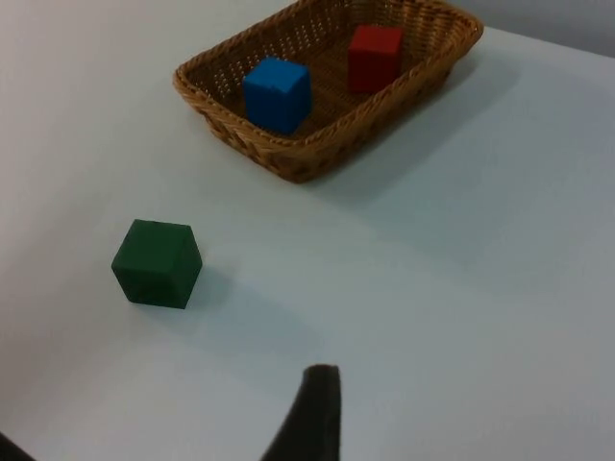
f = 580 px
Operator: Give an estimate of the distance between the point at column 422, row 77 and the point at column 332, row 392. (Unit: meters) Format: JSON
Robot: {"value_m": 0.508}
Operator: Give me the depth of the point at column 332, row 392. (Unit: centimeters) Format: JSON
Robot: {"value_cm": 10.3}
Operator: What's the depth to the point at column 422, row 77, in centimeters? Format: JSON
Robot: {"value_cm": 56.3}
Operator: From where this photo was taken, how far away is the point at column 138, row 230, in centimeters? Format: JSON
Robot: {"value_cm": 47.2}
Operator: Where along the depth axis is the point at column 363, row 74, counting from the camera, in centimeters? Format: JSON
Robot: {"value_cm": 61.5}
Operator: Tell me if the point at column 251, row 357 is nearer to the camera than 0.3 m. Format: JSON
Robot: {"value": false}
